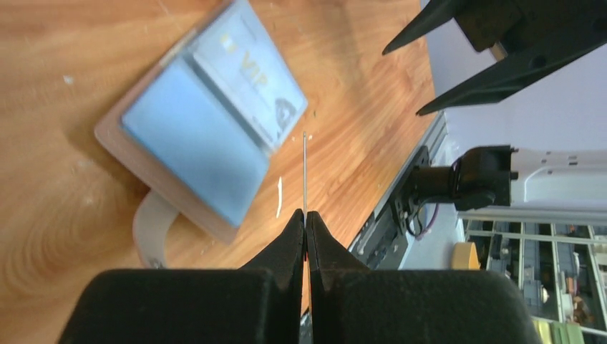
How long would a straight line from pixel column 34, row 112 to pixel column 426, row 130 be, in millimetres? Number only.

603

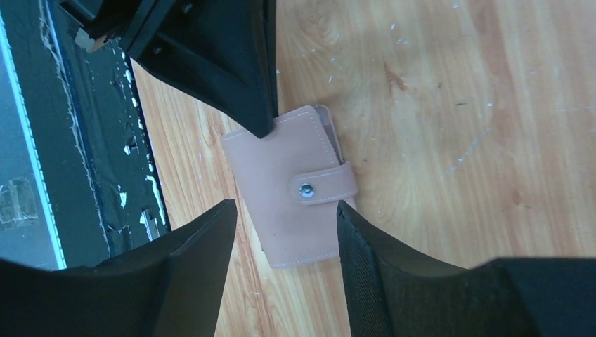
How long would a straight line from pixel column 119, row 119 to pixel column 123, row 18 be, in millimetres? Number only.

161

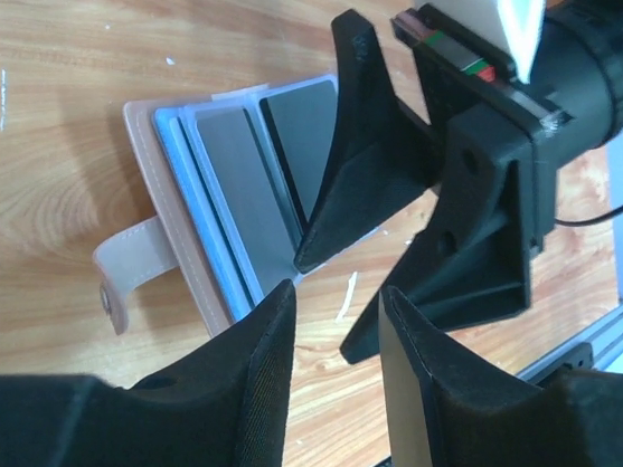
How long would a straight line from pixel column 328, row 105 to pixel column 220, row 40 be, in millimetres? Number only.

66

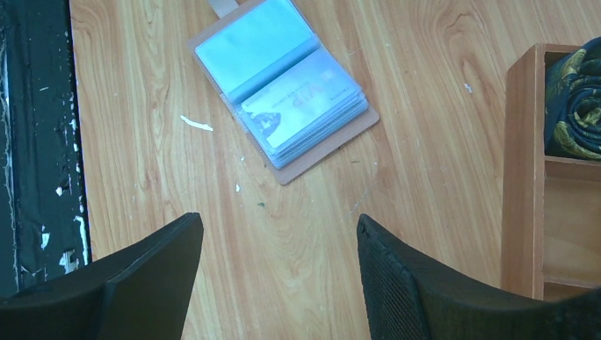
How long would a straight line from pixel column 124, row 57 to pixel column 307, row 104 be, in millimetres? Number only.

188

